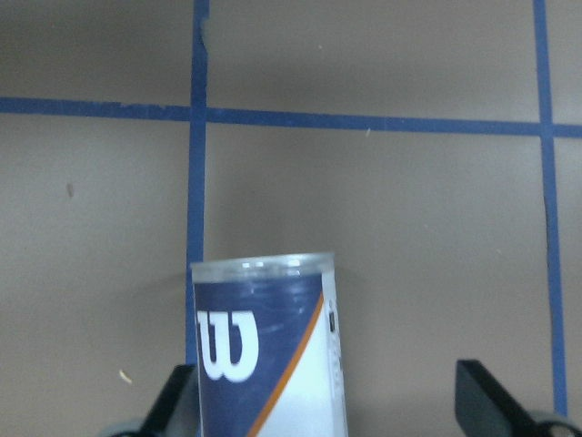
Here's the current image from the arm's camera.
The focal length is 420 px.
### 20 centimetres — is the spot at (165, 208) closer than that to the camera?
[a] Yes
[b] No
b

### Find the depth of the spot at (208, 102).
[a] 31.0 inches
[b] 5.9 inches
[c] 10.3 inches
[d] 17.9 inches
c

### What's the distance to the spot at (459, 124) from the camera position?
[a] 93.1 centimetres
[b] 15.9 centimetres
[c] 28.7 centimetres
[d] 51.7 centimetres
c

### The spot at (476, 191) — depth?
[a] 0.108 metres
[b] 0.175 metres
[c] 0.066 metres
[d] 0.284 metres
d

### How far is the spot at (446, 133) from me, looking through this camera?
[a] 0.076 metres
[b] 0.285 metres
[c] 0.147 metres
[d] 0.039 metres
b

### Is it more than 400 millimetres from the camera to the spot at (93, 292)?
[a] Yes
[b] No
b

